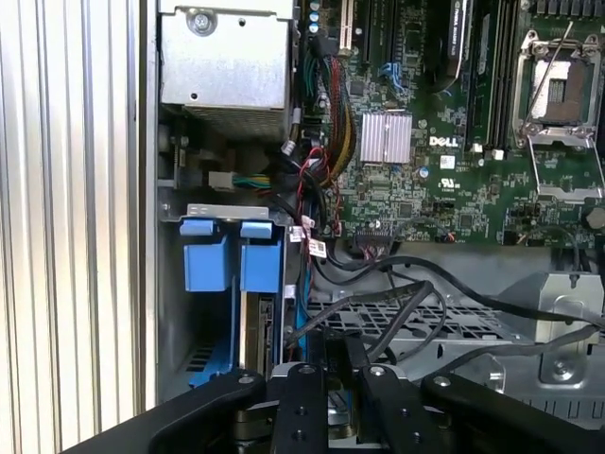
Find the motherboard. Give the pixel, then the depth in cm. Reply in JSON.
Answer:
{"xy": [416, 190], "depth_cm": 34.3}

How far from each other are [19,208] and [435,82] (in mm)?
383

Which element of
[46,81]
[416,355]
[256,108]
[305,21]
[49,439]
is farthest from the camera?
[49,439]

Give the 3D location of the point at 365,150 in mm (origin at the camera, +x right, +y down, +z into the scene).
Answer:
(56, -72, 331)

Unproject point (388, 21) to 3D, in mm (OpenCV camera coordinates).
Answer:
(75, -183, 323)

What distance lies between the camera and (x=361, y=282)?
362mm

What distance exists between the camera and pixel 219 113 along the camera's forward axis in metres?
0.20

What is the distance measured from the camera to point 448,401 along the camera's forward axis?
3.81 inches

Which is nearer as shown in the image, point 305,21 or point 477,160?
point 305,21

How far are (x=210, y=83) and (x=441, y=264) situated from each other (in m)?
0.28

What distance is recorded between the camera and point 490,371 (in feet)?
0.73

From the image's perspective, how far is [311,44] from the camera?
0.889 ft

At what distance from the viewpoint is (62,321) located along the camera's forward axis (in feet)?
1.17

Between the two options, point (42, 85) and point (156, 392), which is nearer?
point (156, 392)

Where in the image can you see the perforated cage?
(416,317)

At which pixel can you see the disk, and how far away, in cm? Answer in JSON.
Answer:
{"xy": [257, 326], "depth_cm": 21.6}

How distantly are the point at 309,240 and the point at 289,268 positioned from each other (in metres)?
0.03

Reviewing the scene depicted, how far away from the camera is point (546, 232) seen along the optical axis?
0.35 m

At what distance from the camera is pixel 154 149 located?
18.9 centimetres

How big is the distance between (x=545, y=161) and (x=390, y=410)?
1.143ft
